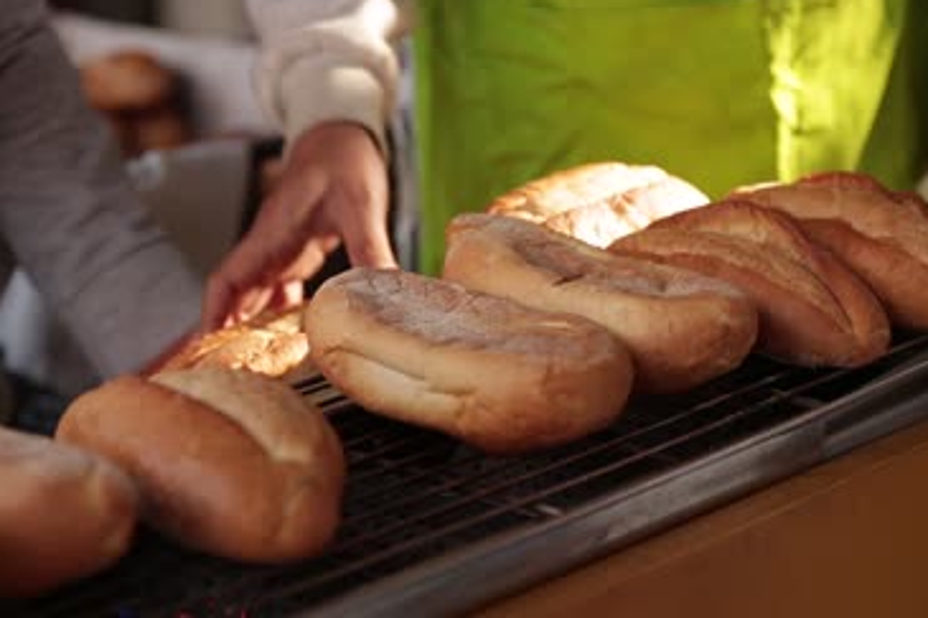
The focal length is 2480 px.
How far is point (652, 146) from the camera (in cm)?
195.9
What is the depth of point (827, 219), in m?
1.499
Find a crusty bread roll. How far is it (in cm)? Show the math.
Position in the image: (466, 359)
Endpoints: (306, 319), (624, 400)
Span in the image = √((624 − 306)² + (400 − 319)²) = 328 px
Real span ≈ 17.5 cm
Depth = focal length × real span ÷ span in the image = 2480 × 17.5 ÷ 328 = 132.3 cm
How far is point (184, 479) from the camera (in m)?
1.240
